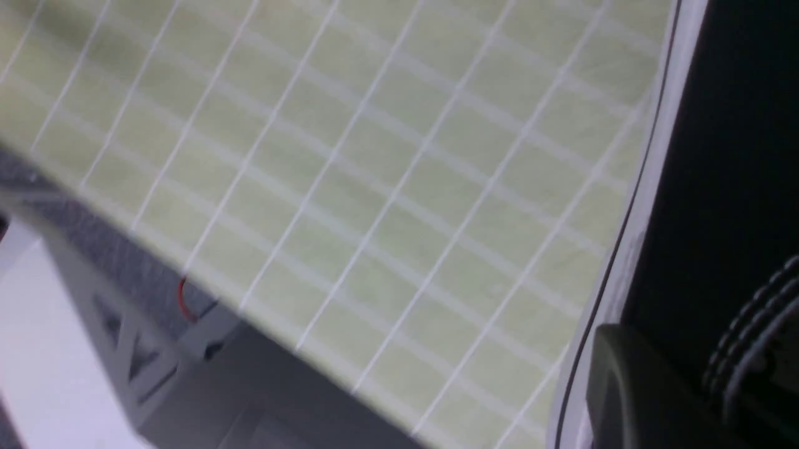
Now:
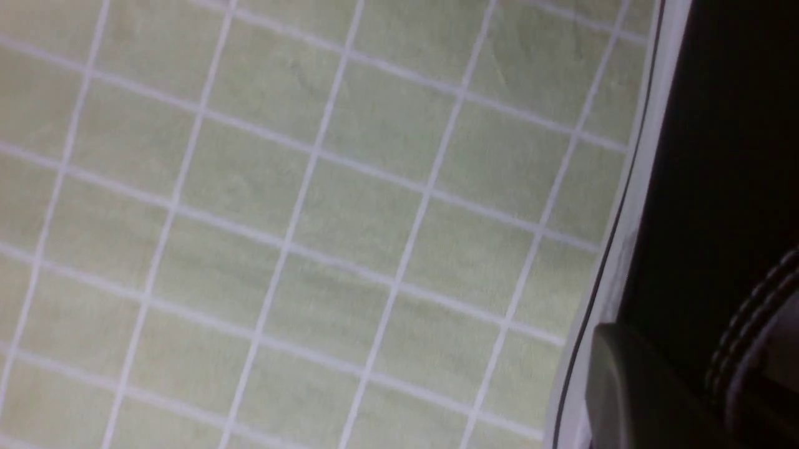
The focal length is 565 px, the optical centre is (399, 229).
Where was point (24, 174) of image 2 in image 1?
[195, 77]
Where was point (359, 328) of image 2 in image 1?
[361, 217]
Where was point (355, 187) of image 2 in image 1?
[380, 131]
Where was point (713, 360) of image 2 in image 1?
on the gripper
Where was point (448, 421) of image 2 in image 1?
[399, 287]
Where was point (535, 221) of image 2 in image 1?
[481, 177]
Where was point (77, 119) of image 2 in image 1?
[233, 53]
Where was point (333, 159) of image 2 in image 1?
[371, 111]
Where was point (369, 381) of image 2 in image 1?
[359, 251]
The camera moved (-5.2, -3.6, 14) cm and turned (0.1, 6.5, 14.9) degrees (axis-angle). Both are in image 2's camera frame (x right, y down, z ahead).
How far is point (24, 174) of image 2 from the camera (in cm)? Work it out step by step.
Match in image 1: (195, 77)
Lens distortion: small
Without the rotation = (195, 77) rotated by (-0.1, -6.5, -14.9) degrees = (85, 139)
Shift in x = 85 - 24 = 61 px
Pixels from centre = 85 - 399 = -314 px
Depth = (focal length * move right - pixels from centre * move ahead) / shift = (565 * (-5.2) - (-314) * 14) / 61 = (-2938 - (-4396)) / 61 = 1458 / 61 = 23.9 cm
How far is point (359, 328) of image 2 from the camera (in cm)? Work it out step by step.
Match in image 1: (361, 217)
Lens distortion: small
Without the rotation = (361, 217) rotated by (-0.1, -6.5, -14.9) degrees = (295, 237)
Shift in y = 237 - 328 = -91 px
Pixels from centre = 237 - 229 = 8 px
Depth = (focal length * move down - pixels from centre * move ahead) / shift = (565 * (-3.6) - 8 * 14) / (-91) = (-2034 - 112) / (-91) = -2146 / (-91) = 23.6 cm
